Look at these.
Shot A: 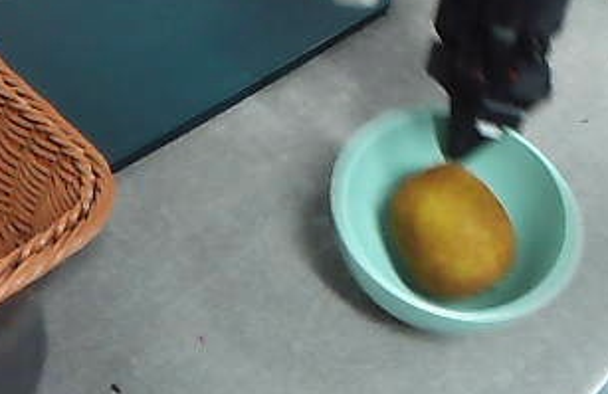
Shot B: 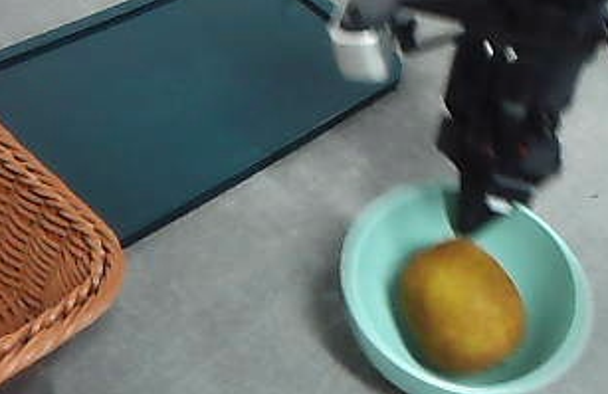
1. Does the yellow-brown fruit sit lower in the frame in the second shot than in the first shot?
Yes
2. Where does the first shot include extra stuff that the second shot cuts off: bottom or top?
Bottom
